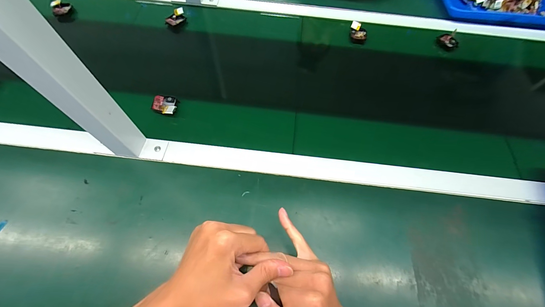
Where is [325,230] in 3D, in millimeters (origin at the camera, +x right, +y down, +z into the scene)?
(82, 118, 362)

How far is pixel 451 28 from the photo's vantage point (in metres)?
0.569

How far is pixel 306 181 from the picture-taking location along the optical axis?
393mm

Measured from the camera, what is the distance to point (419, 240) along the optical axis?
1.164 ft

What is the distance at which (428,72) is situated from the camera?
1.146 m

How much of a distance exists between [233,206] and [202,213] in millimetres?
49

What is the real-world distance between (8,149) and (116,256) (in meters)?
0.287

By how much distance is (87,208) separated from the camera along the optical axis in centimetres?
35.9

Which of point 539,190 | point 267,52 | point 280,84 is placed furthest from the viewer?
point 280,84

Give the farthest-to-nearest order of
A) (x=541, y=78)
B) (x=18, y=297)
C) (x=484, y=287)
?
(x=541, y=78) → (x=484, y=287) → (x=18, y=297)

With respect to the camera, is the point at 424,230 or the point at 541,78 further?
the point at 541,78

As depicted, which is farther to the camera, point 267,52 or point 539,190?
point 267,52

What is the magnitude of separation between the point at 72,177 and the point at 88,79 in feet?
0.637

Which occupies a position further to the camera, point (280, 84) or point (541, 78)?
point (541, 78)

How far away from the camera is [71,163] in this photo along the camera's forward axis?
0.390m

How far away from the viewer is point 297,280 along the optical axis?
10.00 inches

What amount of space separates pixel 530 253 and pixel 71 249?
689 mm

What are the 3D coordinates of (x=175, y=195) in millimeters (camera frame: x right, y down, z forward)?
(-155, 66, 373)

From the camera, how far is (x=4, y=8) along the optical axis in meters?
0.191

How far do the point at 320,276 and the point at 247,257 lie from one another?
8.2 centimetres

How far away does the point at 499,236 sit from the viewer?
0.367 m

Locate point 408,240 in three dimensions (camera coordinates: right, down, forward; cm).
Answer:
(20.5, 13.2, 35.4)

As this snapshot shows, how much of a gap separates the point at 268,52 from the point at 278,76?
0.422 feet
